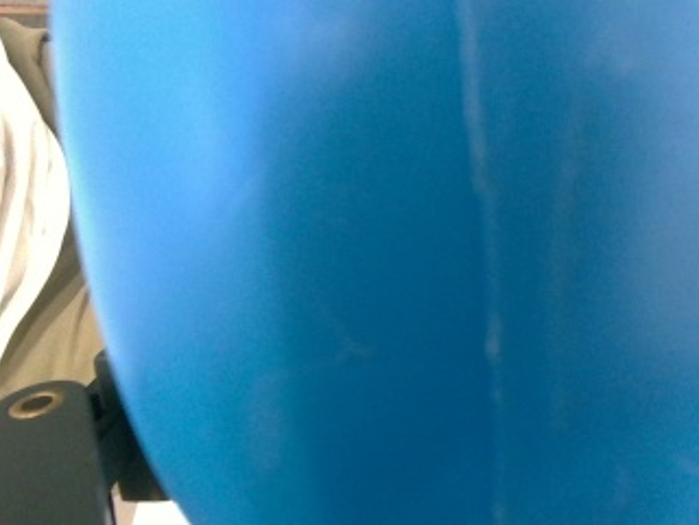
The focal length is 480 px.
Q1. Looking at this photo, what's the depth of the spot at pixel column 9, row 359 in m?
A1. About 0.302 m.

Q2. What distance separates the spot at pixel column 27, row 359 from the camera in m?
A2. It's about 0.304 m away.

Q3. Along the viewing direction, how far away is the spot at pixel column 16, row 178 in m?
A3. Roughly 0.307 m.

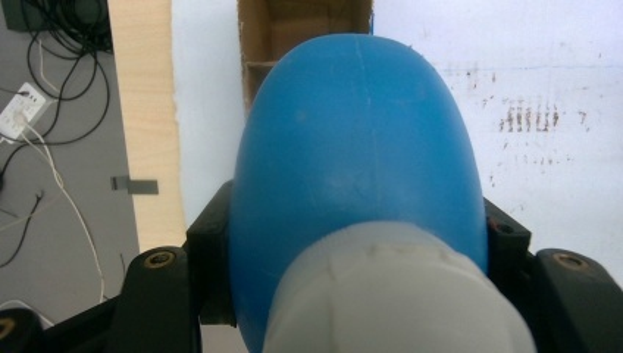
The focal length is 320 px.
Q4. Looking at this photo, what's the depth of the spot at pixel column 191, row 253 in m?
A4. About 0.075 m.

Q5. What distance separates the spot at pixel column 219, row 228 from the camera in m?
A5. It's about 0.076 m away.

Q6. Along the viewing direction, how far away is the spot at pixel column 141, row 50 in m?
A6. Roughly 0.421 m.

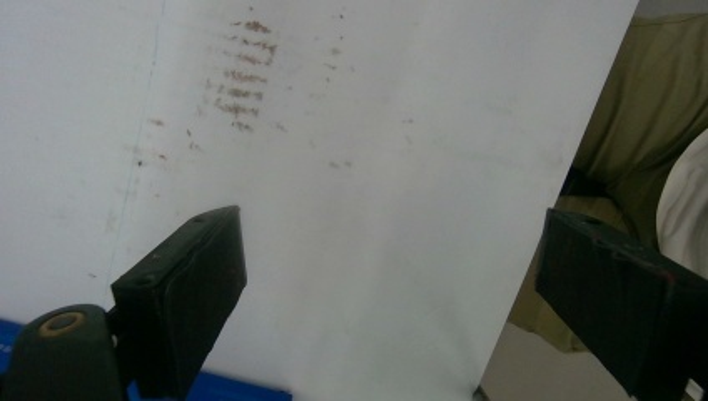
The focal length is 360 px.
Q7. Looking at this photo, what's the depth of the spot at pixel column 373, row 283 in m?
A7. About 0.272 m.

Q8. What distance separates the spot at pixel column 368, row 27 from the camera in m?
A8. It's about 0.243 m away.

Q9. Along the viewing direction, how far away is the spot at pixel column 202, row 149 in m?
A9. Roughly 0.254 m.

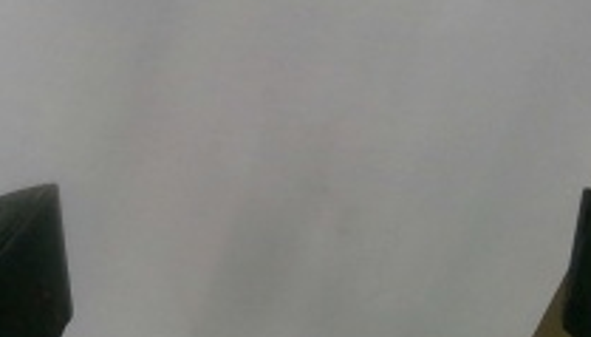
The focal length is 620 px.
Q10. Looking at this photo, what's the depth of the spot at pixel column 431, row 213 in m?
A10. About 0.213 m.

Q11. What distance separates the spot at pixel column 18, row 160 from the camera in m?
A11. It's about 0.207 m away.

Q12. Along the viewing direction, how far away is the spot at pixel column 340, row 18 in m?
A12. Roughly 0.198 m.

